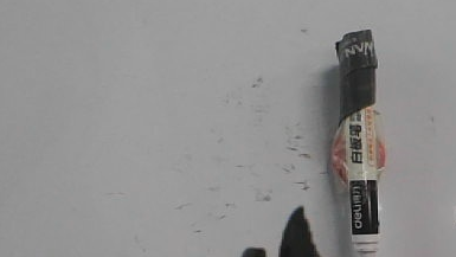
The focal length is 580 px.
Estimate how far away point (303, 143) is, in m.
0.331
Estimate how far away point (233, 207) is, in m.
0.326
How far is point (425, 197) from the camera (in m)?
0.324
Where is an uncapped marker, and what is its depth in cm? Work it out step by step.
Pixel: (360, 165)
Endpoints: (331, 162), (385, 162)
Size in the image = 385 − 331 = 54 px
Real size ≈ 2.9 cm
Distance from the camera = focal length × real size / size in the image = 580 × 2.9 / 54 = 31.1 cm
